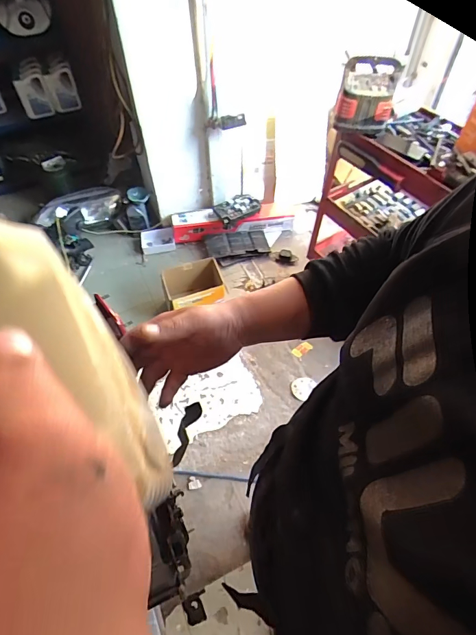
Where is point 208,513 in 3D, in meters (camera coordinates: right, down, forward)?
(-0.107, 0.699, 1.384)

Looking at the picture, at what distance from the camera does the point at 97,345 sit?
224 mm

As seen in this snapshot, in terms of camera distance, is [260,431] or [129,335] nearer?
[129,335]

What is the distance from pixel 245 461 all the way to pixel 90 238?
1.41 m

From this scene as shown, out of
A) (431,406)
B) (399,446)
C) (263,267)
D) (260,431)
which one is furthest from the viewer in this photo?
(263,267)

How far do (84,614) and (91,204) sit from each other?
233.3 centimetres

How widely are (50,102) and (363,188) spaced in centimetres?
174.2

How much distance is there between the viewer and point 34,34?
1881mm

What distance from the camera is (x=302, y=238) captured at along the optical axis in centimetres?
218.3

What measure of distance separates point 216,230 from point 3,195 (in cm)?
134.9

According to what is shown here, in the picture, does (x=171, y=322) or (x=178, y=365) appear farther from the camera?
(x=178, y=365)

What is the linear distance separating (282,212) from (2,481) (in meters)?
2.48

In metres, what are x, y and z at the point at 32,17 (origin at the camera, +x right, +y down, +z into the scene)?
(-0.965, -1.409, 1.821)

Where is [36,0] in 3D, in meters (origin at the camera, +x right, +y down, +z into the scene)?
(-0.906, -1.428, 1.746)

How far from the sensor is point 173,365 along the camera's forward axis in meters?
0.50

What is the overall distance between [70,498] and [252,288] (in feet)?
6.49

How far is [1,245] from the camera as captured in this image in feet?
0.69

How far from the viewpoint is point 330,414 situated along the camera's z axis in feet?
1.15

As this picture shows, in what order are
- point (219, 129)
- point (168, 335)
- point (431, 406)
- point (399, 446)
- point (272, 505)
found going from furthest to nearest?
point (219, 129) → point (168, 335) → point (272, 505) → point (399, 446) → point (431, 406)

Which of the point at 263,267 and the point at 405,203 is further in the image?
the point at 263,267

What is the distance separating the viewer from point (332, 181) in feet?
6.07

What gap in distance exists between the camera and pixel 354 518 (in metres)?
0.27

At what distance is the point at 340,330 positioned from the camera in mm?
515
